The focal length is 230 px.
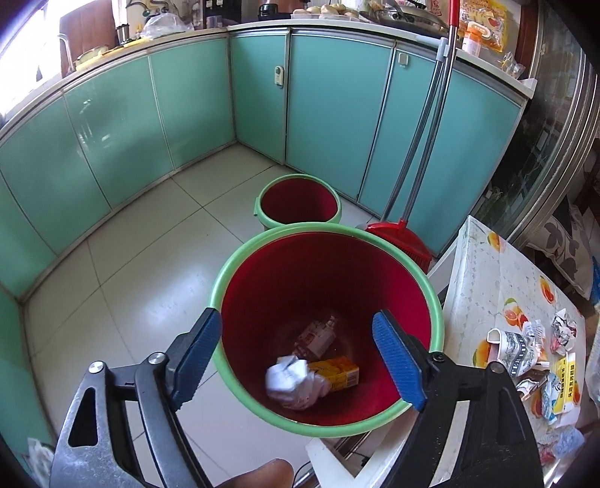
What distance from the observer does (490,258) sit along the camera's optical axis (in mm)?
303

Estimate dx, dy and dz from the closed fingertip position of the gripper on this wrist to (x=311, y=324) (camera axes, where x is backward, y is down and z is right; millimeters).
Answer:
(-267, 106, 29)

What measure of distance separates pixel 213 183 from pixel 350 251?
97.6 centimetres

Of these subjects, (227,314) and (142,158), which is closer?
(227,314)

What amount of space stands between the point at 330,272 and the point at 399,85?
63.0cm

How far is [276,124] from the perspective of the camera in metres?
0.99

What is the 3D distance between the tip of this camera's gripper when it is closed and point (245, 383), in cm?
12.4

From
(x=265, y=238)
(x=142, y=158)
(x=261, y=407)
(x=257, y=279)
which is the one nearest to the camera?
(x=261, y=407)

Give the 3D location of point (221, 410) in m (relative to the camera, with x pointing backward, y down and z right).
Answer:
(-0.503, 0.460, -0.207)

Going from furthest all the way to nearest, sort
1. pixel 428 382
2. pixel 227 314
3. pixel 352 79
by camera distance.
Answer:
pixel 352 79 → pixel 227 314 → pixel 428 382

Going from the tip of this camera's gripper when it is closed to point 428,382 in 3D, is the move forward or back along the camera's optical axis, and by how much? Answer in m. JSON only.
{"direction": "back", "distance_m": 0.068}

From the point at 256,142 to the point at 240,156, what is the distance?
129 millimetres

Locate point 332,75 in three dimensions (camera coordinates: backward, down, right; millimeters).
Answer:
(-654, -614, 133)

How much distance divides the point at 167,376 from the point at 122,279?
0.93m

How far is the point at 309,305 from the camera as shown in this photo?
404 mm

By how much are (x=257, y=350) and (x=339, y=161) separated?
0.80m

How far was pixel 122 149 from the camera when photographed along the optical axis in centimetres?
76.7

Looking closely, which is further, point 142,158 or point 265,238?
point 142,158

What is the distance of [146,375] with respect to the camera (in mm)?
58

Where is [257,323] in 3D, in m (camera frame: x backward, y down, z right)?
(-0.334, 0.116, -0.058)

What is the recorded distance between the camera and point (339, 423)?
16.2 cm

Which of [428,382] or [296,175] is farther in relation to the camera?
[296,175]

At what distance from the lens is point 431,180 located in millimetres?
662

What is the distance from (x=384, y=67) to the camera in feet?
1.70

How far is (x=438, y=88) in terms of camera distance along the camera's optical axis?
0.39 m

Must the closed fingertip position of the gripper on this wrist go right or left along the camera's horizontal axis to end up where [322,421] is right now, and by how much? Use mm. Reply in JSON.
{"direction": "right", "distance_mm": 26}
